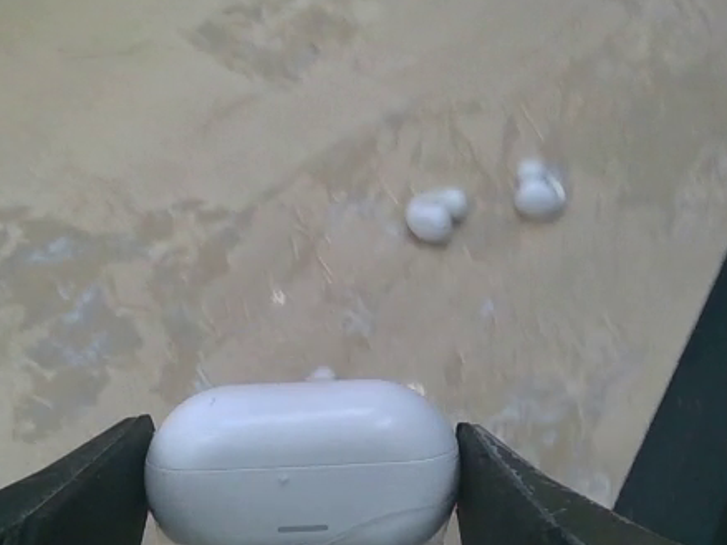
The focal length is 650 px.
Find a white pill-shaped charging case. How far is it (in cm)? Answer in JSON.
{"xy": [333, 472], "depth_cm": 12.7}
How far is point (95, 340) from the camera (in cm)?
25.0
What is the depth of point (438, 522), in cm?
13.1
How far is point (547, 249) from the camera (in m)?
0.27
